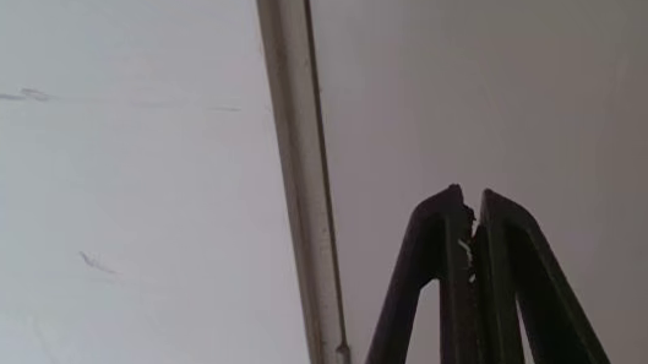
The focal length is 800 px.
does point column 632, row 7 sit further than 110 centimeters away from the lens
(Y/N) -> N.
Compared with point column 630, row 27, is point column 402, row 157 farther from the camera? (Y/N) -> Y.
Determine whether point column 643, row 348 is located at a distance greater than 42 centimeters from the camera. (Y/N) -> Y.
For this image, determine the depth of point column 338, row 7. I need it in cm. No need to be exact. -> Approximately 67 centimeters.
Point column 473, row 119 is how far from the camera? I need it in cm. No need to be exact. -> Approximately 70 centimeters.
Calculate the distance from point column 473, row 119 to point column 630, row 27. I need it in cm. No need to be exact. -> Approximately 15 centimeters.
